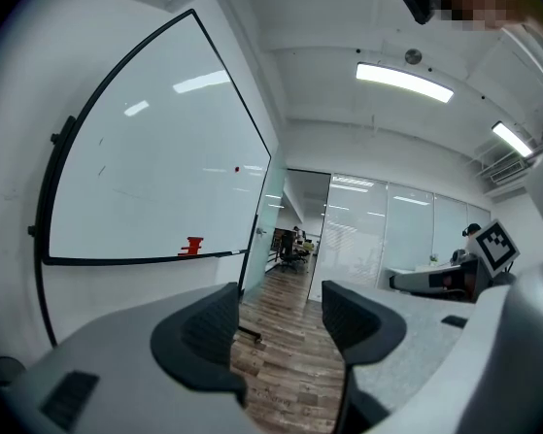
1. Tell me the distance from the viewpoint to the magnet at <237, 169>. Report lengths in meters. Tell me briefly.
It's roughly 0.86m from the lens.
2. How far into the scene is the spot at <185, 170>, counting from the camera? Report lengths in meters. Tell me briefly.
It's roughly 0.52m from the lens.
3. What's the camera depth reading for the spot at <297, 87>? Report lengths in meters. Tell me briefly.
I'd estimate 1.99m.
